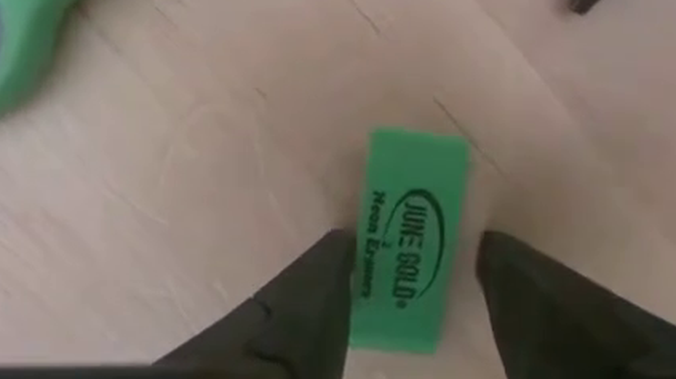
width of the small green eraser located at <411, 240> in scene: 19 millimetres
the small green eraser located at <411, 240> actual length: 42 millimetres
